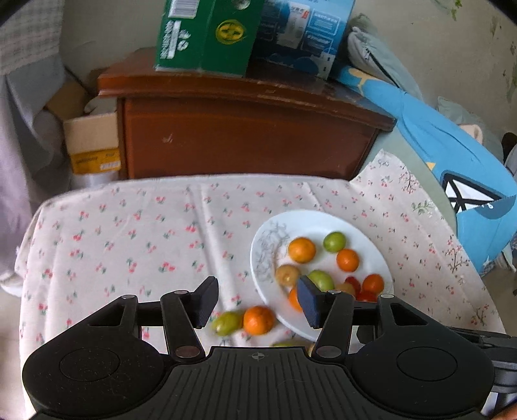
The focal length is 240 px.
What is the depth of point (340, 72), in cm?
50.8
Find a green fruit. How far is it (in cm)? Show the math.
Position in the image: (334, 241)
Endpoints: (324, 248), (344, 235)
Apparent size = √((344 − 324)² + (248 − 235)²) = 24 px
Actual size ≈ 3.2 cm
Depth = focal length × actual size ÷ apparent size = 240 × 3.2 ÷ 24 = 32.0 cm
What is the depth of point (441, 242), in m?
0.317
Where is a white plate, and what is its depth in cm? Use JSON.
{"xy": [271, 239], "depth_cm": 30.9}
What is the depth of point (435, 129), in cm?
30.9
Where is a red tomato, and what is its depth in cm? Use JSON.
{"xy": [352, 280], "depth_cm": 27.8}
